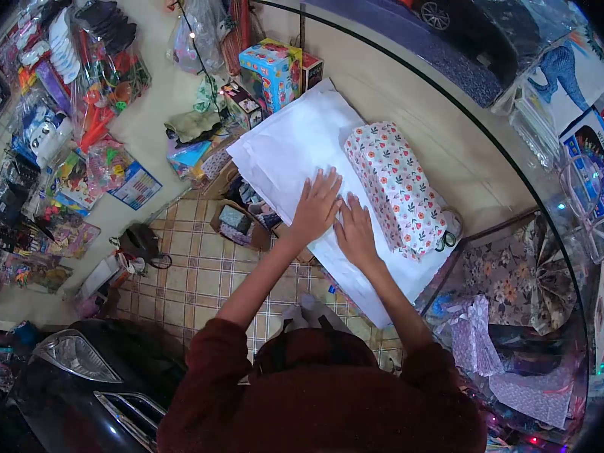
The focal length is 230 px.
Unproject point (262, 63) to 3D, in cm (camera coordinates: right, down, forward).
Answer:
(-7.9, -33.7, 38.7)

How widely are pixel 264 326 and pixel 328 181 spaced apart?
117.0 cm

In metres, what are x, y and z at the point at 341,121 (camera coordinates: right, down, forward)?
(0.101, -0.264, 0.535)

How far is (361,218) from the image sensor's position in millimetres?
473

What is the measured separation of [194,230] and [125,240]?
52.9 centimetres

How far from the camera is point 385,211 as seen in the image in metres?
0.446

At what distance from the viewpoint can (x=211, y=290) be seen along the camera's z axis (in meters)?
1.409

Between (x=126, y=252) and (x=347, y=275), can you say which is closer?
(x=347, y=275)

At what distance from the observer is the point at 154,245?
1439 millimetres

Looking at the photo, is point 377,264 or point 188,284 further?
point 188,284

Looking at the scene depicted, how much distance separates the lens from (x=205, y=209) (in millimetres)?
1542

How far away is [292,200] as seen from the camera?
1.641 ft

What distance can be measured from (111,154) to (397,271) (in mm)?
1268

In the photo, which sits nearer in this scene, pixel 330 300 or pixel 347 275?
pixel 347 275

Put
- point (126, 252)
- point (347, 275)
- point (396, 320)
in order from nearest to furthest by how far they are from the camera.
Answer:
1. point (396, 320)
2. point (347, 275)
3. point (126, 252)

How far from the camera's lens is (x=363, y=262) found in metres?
0.431

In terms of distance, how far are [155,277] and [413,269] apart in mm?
1591

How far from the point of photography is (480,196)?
40.6cm

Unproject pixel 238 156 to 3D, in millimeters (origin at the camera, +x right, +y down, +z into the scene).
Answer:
(-147, -163, 505)

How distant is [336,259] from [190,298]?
130.2 cm

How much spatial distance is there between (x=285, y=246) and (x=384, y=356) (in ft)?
4.474

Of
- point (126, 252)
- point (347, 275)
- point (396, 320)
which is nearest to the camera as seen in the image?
point (396, 320)

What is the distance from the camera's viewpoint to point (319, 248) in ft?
1.576
